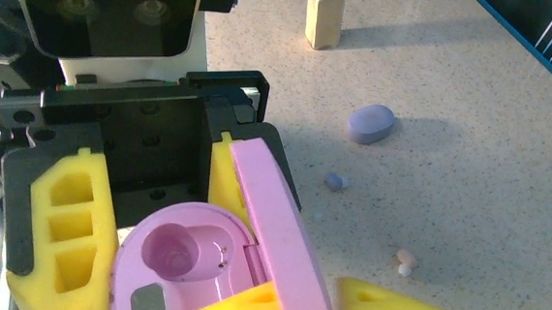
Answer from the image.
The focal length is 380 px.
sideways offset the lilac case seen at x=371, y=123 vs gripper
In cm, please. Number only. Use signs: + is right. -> 6.8
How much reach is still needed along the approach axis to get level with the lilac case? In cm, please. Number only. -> 35.5
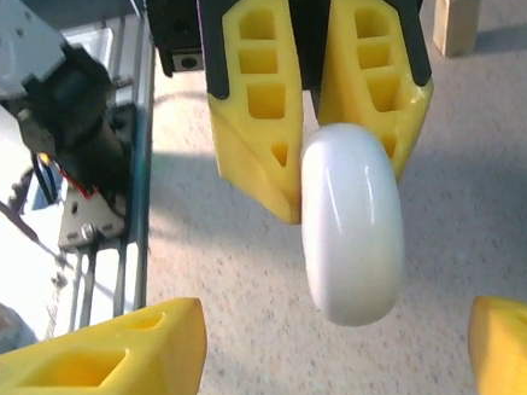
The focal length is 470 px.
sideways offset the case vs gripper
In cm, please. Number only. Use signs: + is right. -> 0.3
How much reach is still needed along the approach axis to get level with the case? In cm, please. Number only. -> 1.4
